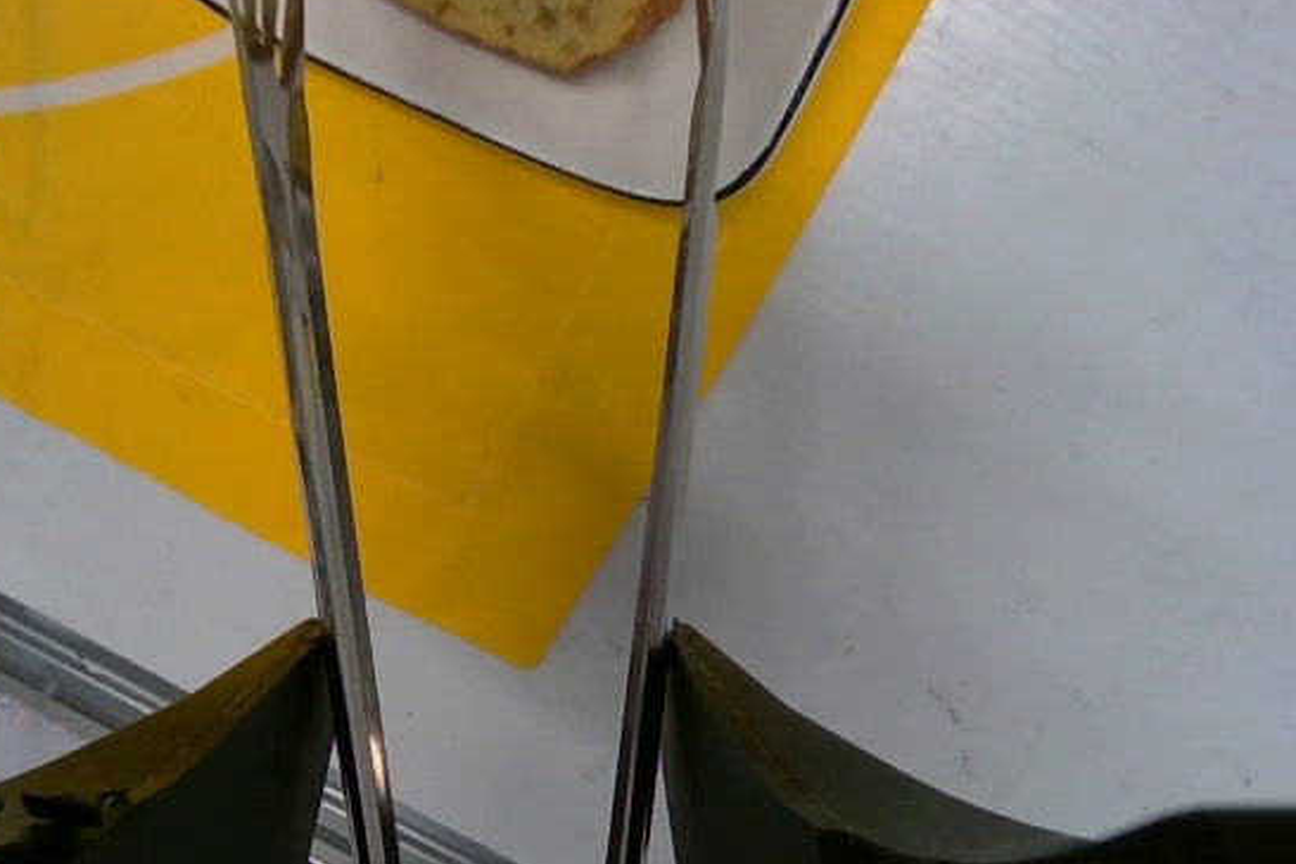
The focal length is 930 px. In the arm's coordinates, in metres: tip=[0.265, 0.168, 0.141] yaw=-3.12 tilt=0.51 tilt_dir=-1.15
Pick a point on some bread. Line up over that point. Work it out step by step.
Bread: at (561, 10)
Going straight down, the gripper lands at: (613, 414)
Offset right in the picture ≈ -0.008 m
Offset up in the picture ≈ 0.097 m
Picture right, in the arm's axes = (cos(yaw), sin(yaw)) = (cos(-3.12), sin(-3.12)) = (-1.000, -0.022)
Picture up, in the arm's axes = (-sin(yaw), cos(yaw)) = (0.022, -1.000)
Move = offset right × picture right + offset up × picture up = -0.008 × (-1.000, -0.022) + 0.097 × (0.022, -1.000) = (0.010, -0.097) m
Goal = tip + move = (0.265, 0.168) + (0.010, -0.097) = (0.275, 0.071) m
Length of the move = √(0.010² + (-0.097)²) = 0.098 m
Lined up before moving (within 0.02 m)? 0.098 ≥ 0.02, so no
